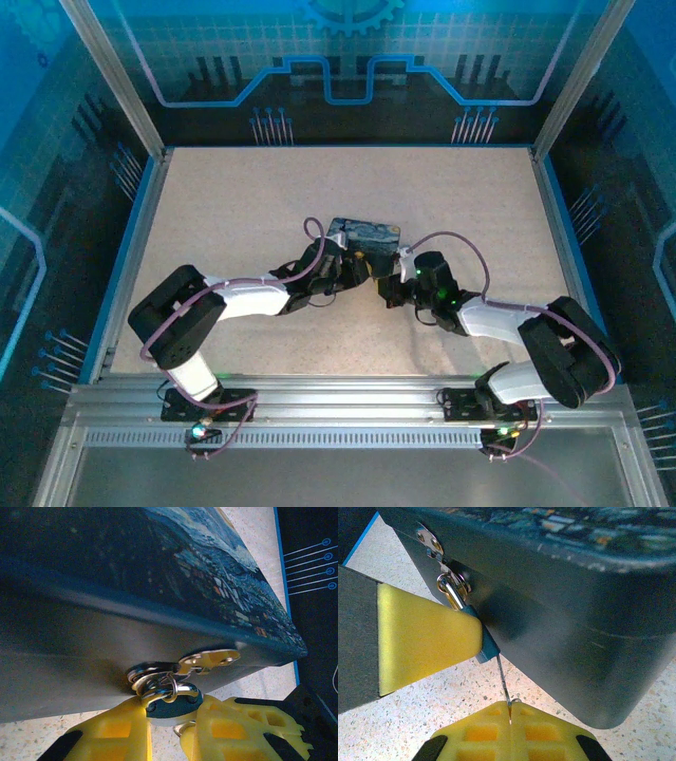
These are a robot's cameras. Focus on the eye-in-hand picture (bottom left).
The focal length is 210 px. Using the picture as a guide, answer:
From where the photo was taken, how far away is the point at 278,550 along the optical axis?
0.519 metres

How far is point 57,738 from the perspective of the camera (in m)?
0.124

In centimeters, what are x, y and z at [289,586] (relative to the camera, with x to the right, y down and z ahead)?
(33.8, -13.2, 57.1)

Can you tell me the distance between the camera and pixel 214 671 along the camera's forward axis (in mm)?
99

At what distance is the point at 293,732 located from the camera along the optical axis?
11.3cm

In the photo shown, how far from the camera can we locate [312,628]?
0.538m

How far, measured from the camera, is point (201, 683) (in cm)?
11.6

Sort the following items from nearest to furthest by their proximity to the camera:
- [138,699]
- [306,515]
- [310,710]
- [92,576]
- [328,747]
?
[92,576] < [138,699] < [328,747] < [310,710] < [306,515]

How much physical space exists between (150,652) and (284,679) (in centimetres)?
46.6

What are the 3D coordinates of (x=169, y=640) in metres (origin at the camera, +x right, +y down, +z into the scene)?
(0.000, 0.002, 0.061)

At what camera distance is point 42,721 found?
120mm

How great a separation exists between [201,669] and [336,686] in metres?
0.600

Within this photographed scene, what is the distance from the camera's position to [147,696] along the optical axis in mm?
80

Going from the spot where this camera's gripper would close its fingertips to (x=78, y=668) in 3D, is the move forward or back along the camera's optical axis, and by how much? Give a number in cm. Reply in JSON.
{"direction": "back", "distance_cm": 2.8}

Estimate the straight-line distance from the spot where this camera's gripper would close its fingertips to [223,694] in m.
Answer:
0.187

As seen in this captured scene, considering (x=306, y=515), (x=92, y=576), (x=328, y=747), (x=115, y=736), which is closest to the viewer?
(x=92, y=576)

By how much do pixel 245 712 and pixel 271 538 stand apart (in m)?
0.498

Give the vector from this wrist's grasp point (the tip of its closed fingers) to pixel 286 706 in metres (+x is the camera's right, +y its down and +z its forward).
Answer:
(0.075, 0.013, 0.039)

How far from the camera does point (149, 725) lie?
7.2 centimetres

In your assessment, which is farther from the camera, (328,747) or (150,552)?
(328,747)

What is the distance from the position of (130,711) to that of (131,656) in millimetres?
23

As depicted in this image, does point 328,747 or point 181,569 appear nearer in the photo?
point 181,569

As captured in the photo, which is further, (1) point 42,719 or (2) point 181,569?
(1) point 42,719

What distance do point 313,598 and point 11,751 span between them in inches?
25.49

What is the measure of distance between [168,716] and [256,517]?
478 mm

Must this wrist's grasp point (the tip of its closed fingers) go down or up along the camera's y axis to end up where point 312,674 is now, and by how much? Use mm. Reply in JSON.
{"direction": "down", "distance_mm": 76}

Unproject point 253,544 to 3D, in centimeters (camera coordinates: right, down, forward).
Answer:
(16.5, -17.5, 39.7)
